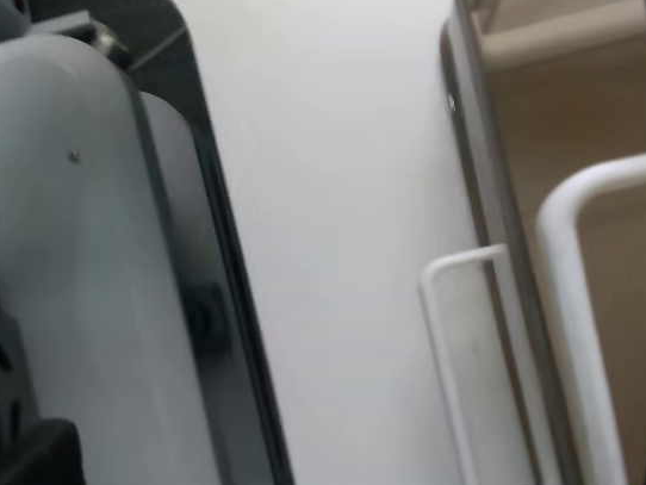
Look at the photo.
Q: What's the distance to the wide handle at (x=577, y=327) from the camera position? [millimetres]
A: Roughly 122 mm from the viewpoint.
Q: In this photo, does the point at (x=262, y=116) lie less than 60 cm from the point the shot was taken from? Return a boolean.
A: true
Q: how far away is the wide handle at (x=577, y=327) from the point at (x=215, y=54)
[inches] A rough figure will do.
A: Looks like 11 in.
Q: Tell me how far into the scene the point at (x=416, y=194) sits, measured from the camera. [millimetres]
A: It's 345 mm away.
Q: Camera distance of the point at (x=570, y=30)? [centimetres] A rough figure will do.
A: Maybe 33 cm.
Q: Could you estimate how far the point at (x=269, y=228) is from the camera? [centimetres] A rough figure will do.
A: Roughly 35 cm from the viewpoint.
